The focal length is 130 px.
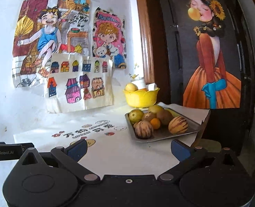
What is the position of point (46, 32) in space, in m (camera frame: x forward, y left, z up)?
(0.402, 0.342, 0.304)

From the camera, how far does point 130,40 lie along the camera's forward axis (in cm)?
80.0

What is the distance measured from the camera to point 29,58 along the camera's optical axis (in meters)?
0.375

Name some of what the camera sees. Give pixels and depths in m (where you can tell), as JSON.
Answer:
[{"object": "pale round fruit", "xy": [131, 87], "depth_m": 0.648}, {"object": "metal tray", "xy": [191, 126], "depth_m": 0.353}, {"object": "small orange", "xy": [155, 123]}, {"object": "striped melon", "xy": [178, 125], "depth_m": 0.297}, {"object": "yellow bowl", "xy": [141, 97], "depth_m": 0.651}, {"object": "green apple", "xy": [135, 116], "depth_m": 0.432}]

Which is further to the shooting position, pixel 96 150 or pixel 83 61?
pixel 83 61

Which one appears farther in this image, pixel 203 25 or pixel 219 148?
pixel 203 25

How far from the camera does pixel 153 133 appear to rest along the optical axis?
0.350m

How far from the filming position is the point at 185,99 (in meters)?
0.940

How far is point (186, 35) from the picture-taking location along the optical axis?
845 mm

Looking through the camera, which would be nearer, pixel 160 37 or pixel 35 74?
pixel 35 74

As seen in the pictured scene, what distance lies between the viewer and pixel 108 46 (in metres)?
0.676

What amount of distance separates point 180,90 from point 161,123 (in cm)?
64.5

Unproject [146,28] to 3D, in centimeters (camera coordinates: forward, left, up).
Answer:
(73.8, -12.0, 49.6)

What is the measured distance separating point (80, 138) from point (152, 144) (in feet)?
0.672

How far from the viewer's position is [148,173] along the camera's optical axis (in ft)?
0.620

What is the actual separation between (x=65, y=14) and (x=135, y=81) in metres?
0.508

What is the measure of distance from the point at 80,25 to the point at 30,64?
31.4cm

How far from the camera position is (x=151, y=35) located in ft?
2.455
